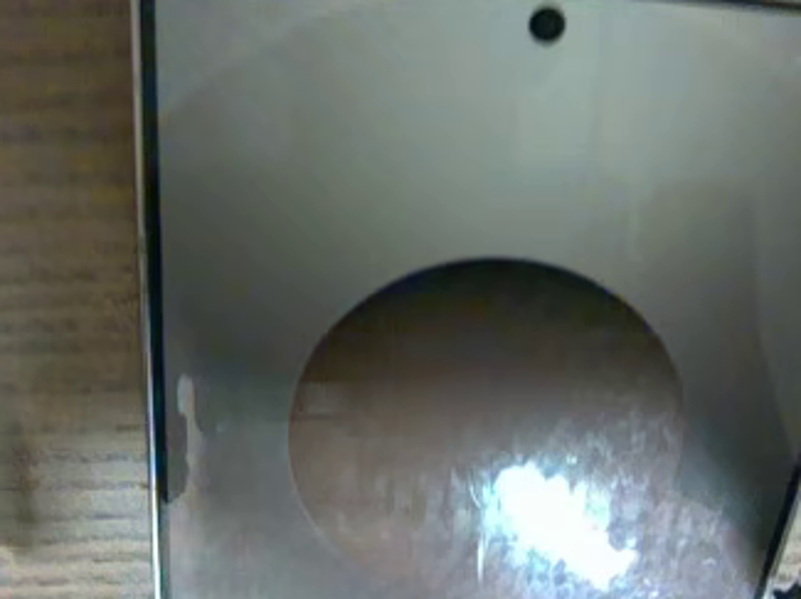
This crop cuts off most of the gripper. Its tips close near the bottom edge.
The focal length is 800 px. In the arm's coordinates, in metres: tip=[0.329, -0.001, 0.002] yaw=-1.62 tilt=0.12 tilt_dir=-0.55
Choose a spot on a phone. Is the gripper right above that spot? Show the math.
Phone: at (518, 176)
Where the gripper would land: (403, 572)
Error right in the picture ≈ 0.011 m
Error up in the picture ≈ 0.050 m
Picture right, in the arm's axes = (cos(yaw), sin(yaw)) = (cos(-1.62), sin(-1.62)) = (-0.049, -0.999)
Picture up, in the arm's axes = (-sin(yaw), cos(yaw)) = (0.999, -0.049)
Move = error right * picture right + error up * picture up = 0.011 * (-0.049, -0.999) + 0.050 * (0.999, -0.049) = (0.049, -0.013) m
Goal = tip + move = (0.329, -0.001) + (0.049, -0.013) = (0.378, -0.014) m
Distance to move = sqrt(0.049^2 + (-0.013)^2) = 0.051 m
Lined up (within 0.02 m)? 0.051 >= 0.02, so no
